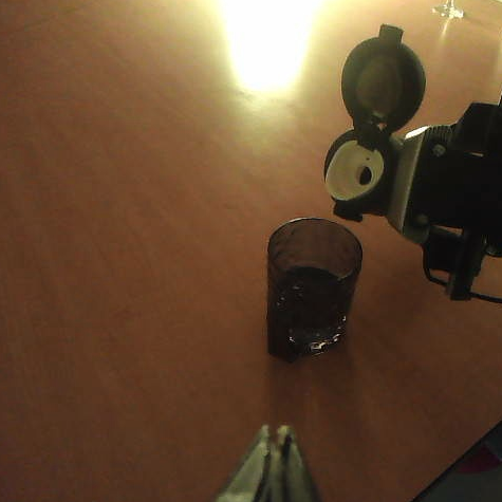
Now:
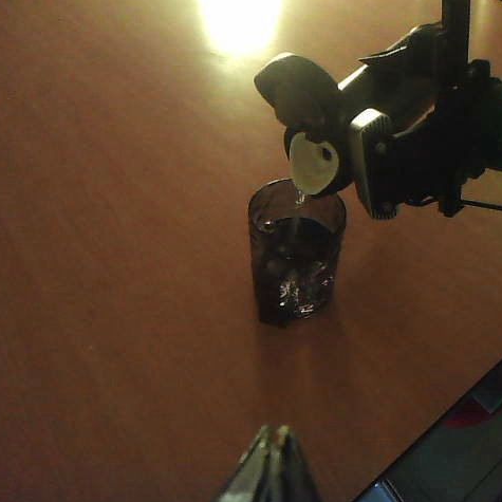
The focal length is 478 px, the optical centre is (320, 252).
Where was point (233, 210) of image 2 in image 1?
[252, 244]
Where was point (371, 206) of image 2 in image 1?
moved
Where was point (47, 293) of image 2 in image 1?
[68, 317]
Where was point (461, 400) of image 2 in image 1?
[472, 448]
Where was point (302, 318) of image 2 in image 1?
[313, 355]
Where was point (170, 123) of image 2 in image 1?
[197, 156]
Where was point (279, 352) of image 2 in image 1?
[291, 388]
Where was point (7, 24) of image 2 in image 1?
[47, 55]
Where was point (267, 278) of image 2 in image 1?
[281, 311]
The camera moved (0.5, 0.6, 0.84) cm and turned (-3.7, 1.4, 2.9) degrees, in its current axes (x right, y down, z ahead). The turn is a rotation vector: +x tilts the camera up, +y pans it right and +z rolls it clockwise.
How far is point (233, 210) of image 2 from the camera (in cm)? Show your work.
Match in image 1: (252, 244)
Lens distortion: small
Without the rotation = (252, 244) rotated by (3.7, -1.4, -2.9) degrees = (239, 217)
Shift in y = 217 − 210 = 7 px, too small to triangulate
Depth ≈ 51.9 cm
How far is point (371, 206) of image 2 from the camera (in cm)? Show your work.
Match in image 1: it moved, so can't triangulate
Depth ≈ 34.4 cm
